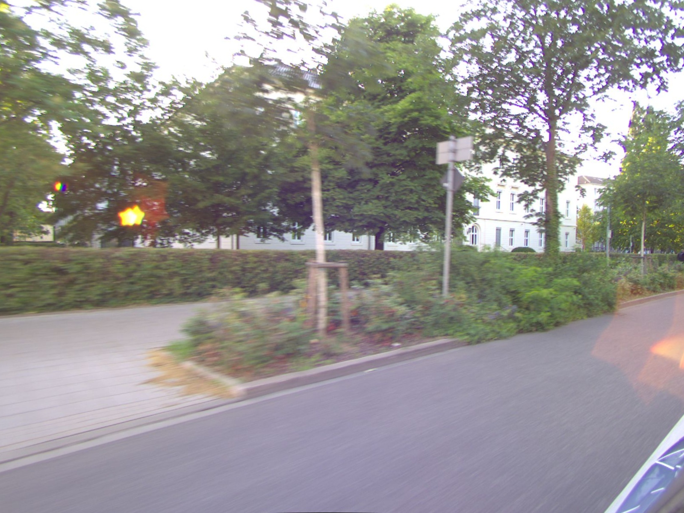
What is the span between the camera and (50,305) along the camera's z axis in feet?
27.9

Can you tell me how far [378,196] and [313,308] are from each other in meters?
12.4

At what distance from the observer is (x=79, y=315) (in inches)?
325

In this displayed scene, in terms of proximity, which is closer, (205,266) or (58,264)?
(58,264)

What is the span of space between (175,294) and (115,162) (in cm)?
1132

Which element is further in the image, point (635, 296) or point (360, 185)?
point (360, 185)

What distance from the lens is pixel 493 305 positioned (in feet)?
26.9

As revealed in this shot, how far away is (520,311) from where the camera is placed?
27.7 ft

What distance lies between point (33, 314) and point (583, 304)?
40.4ft

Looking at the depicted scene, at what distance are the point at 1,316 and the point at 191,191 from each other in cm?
758

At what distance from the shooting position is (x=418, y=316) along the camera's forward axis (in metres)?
7.63

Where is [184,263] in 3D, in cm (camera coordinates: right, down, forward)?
(-385, 15, 1025)

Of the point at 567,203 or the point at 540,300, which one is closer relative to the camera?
the point at 540,300

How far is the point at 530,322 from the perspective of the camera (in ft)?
28.0

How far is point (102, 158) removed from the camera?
18.6m

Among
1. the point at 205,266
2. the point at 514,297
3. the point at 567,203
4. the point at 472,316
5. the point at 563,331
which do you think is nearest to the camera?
the point at 472,316

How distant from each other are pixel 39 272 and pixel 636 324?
12.4 m

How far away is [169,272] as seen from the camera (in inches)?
408

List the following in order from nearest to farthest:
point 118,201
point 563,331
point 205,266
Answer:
point 563,331, point 205,266, point 118,201

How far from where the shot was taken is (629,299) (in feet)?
43.4

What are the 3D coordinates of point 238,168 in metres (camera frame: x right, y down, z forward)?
(-3.67, -3.00, 14.84)

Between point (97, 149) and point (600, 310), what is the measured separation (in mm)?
18875

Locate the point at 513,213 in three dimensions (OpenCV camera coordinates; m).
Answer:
(19.57, -4.71, 49.03)
